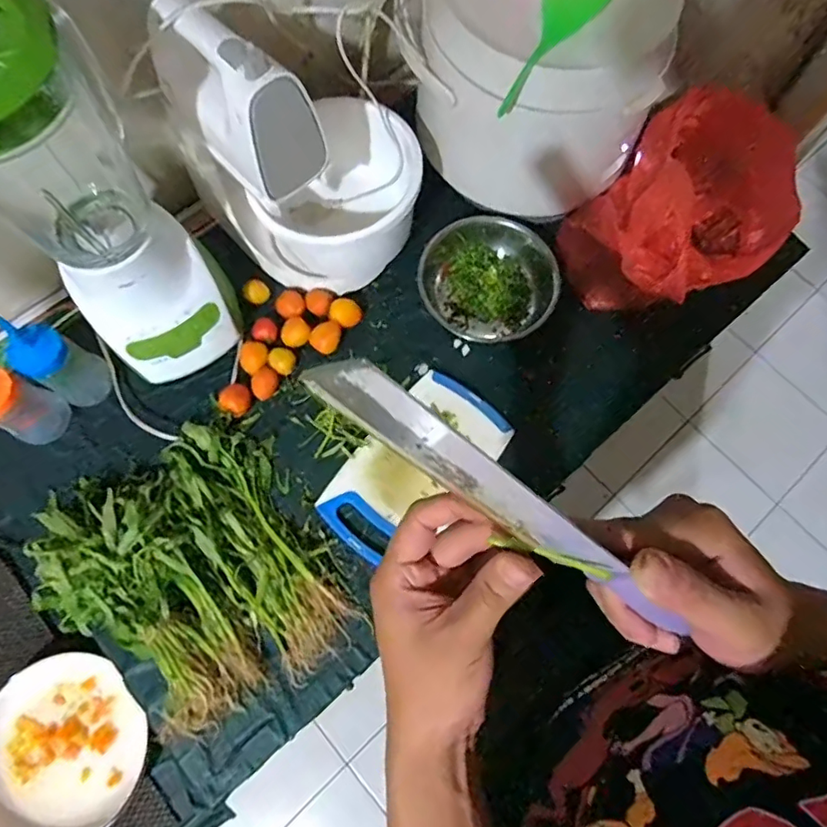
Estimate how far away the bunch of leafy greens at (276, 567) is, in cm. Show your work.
Endpoints: (185, 422), (329, 653)
Actual size ≈ 31.4 cm
Apparent size = √((329 - 185)² + (653 - 422)²) = 272 px
Focal length ≈ 560 px
Distance from the camera = focal length · actual size / apparent size = 560 · 31.4 / 272 = 64.6 cm
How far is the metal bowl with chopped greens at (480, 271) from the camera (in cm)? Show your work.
Endpoints: (417, 279), (561, 279)
Actual size ≈ 19.1 cm
Apparent size = 561 - 417 = 144 px
Distance from the camera = focal length · actual size / apparent size = 560 · 19.1 / 144 = 74.3 cm
